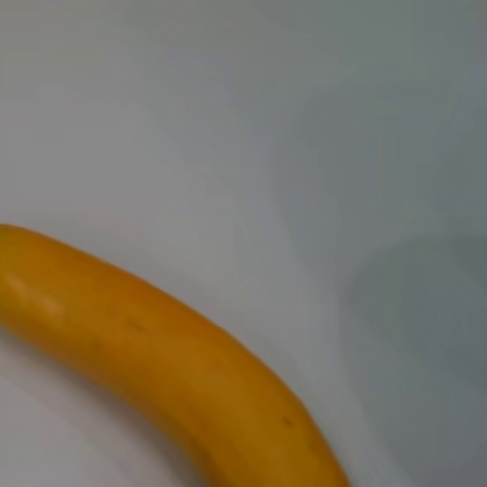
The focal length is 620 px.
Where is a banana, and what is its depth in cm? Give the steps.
Pixel: (82, 310)
Edge pixels: (117, 395), (186, 306)
Size in pixels = √((186 − 117)² + (395 − 306)²) = 113 px
Actual size ≈ 3.7 cm
Depth = focal length × actual size / size in pixels = 620 × 3.7 / 113 = 20.3 cm
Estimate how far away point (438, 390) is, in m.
0.238
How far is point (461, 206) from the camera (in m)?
0.300
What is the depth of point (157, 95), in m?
0.328
